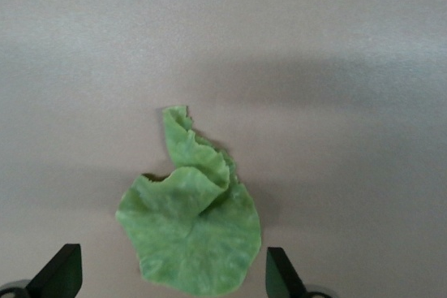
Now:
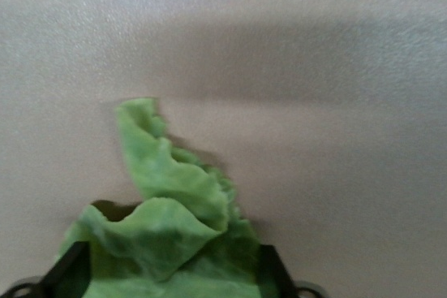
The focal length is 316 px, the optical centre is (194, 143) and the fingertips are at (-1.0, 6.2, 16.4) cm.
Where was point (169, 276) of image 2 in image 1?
[192, 219]
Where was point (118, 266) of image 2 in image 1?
[157, 216]
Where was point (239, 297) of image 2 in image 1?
[239, 238]
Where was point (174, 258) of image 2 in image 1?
[195, 208]
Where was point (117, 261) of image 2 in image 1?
[157, 212]
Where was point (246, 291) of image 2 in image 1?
[243, 233]
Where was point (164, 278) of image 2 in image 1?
[188, 222]
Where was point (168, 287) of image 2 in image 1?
[191, 227]
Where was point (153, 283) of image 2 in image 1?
[181, 227]
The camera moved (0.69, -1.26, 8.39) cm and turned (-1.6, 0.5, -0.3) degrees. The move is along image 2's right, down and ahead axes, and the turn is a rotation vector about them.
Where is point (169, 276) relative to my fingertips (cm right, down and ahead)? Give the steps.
Match in image 1: (192, 219)
Lens distortion: small
With the camera's turn undone = (192, 219) rotated by (1.6, -0.5, 0.3) degrees = (189, 210)
Disparity in y = 210 - 276 = -66 px
Pixels from centre = 210 - 143 = 67 px
Depth = (focal length × move down - pixels from centre × move ahead) / disparity = (316 × (-1.26) - 67 × 8.39) / (-66) = (-398.16 - 562.13) / (-66) = -960.29 / (-66) = 14.5 cm
Right of the camera = (x - centre x) × depth / focal length = (169 - 194) × 14.5 / 316 = -1.1 cm
Down from the camera = (y - centre y) × depth / focal length = (276 - 143) × 14.5 / 316 = 6.1 cm
From the fingertips = (right, down, depth) - fingertips = (-1.1, 6.1, 14.5) - (-1.0, 6.2, 16.4) = (-0.1, -0.1, -1.9) cm
If I closed now, would that point be between the fingertips? yes
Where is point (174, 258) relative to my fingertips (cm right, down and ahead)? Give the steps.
Match in image 1: (195, 208)
Lens distortion: small
With the camera's turn undone = (195, 208) rotated by (1.6, -0.5, 0.3) degrees = (192, 199)
Disparity in y = 199 - 258 = -59 px
Pixels from centre = 199 - 143 = 56 px
Depth = (focal length × move down - pixels from centre × move ahead) / disparity = (316 × (-1.26) - 56 × 8.39) / (-59) = (-398.16 - 469.84) / (-59) = -868 / (-59) = 14.7 cm
Right of the camera = (x - centre x) × depth / focal length = (174 - 194) × 14.7 / 316 = -0.9 cm
Down from the camera = (y - centre y) × depth / focal length = (258 - 143) × 14.7 / 316 = 5.3 cm
From the fingertips = (right, down, depth) - fingertips = (-0.9, 5.3, 14.7) - (-1.0, 6.2, 16.4) = (0.1, -0.9, -1.7) cm
If I closed now, would that point be between the fingertips? yes
